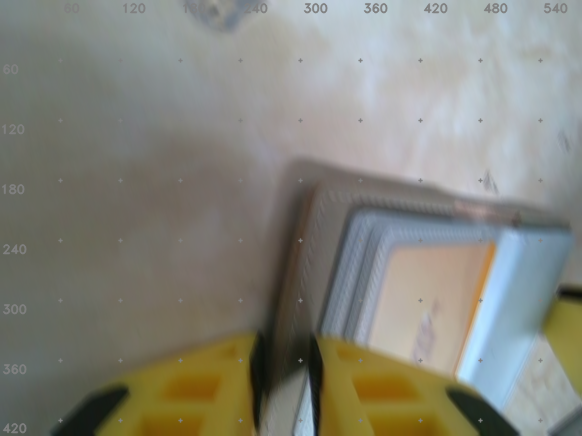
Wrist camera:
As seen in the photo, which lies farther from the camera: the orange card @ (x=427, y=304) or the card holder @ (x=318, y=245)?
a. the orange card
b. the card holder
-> a
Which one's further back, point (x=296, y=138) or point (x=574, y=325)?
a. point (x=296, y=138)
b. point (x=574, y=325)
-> b
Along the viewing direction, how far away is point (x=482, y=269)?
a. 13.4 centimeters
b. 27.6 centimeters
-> a
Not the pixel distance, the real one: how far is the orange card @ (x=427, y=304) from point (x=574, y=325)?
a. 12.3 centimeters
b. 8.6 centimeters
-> b
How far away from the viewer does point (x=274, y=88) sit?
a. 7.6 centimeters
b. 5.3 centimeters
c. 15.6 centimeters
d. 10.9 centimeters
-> a
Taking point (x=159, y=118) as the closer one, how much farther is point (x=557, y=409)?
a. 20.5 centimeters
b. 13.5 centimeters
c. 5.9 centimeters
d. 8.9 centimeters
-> a
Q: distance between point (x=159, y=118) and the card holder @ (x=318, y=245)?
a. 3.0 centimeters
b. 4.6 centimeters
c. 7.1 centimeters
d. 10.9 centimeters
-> b
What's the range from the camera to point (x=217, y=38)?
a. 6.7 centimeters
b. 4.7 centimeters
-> a
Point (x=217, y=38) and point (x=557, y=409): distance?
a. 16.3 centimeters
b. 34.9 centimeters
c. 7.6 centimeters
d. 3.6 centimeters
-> b
